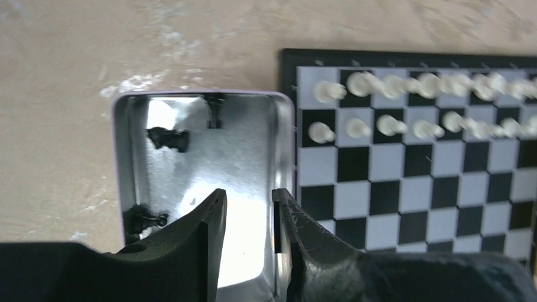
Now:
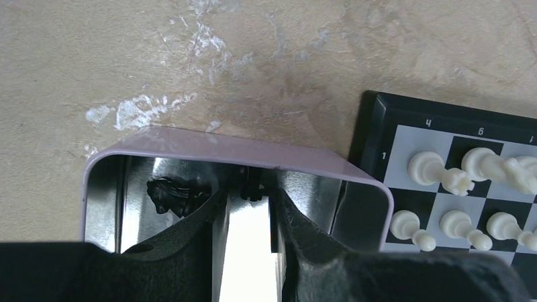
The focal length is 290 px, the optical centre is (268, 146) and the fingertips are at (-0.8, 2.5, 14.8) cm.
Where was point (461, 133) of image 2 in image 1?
[341, 66]
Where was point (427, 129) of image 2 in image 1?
[318, 66]
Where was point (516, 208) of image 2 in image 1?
[394, 112]
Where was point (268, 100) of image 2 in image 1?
[216, 67]
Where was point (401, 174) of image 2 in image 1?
[309, 99]
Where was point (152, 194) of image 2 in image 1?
[151, 137]
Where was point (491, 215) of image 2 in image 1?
[378, 118]
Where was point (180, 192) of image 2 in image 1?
[168, 132]
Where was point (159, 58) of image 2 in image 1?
[141, 50]
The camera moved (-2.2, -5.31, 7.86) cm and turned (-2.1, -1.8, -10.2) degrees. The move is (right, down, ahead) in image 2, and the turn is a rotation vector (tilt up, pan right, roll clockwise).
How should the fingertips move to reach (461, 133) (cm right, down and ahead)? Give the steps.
Match in image 1: (341, 66)
Lens distortion: small
Without the rotation = (341, 66) rotated by (2.1, 1.8, 10.2) degrees = (366, 69)
Shift in x = 366 - 461 = -95 px
Pixels from centre = 366 - 268 = 98 px
Depth = (focal length * move right - pixels from centre * move ahead) / shift = (290 * (-2.2) - 98 * 7.86) / (-95) = (-638 - 770.28) / (-95) = -1408.28 / (-95) = 14.8 cm
Right of the camera ≈ 10.0 cm
Down from the camera ≈ -0.6 cm
Offset = (right, down, depth) - fingertips = (10.0, -0.6, 14.8) - (-0.8, 2.5, 14.8) = (10.8, -3.1, 0.0) cm
Would the fingertips close on that exact spot? no
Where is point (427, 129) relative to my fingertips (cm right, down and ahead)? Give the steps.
Match in image 1: (318, 66)
Lens distortion: small
Without the rotation = (318, 66) rotated by (2.1, 1.8, 10.2) degrees = (343, 65)
Shift in x = 343 - 427 = -84 px
Pixels from centre = 343 - 268 = 75 px
Depth = (focal length * move right - pixels from centre * move ahead) / shift = (290 * (-2.2) - 75 * 7.86) / (-84) = (-638 - 589.5) / (-84) = -1227.5 / (-84) = 14.6 cm
Right of the camera = (x - centre x) * depth / focal length = (427 - 268) * 14.6 / 290 = 8.0 cm
Down from the camera = (y - centre y) * depth / focal length = (129 - 146) * 14.6 / 290 = -0.9 cm
Offset = (right, down, depth) - fingertips = (8.0, -0.9, 14.6) - (-0.8, 2.5, 14.8) = (8.8, -3.4, -0.2) cm
Would the fingertips close on that exact spot? no
